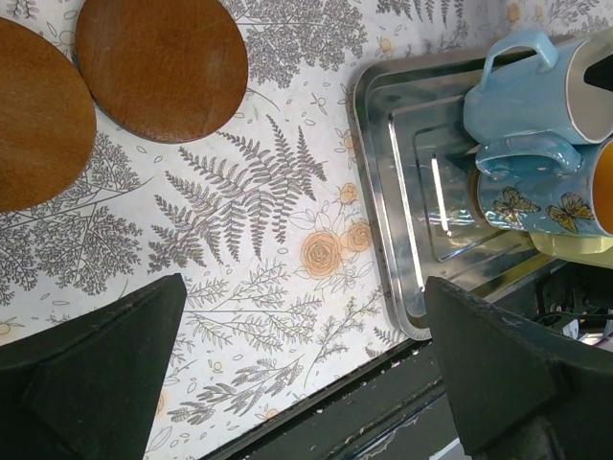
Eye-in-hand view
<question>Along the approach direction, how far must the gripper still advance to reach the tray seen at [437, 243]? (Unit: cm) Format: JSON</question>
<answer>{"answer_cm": 17.4}</answer>
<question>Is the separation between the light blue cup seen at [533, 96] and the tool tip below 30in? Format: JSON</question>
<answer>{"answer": true}</answer>
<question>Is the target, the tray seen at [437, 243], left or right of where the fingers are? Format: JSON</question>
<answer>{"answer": "right"}</answer>
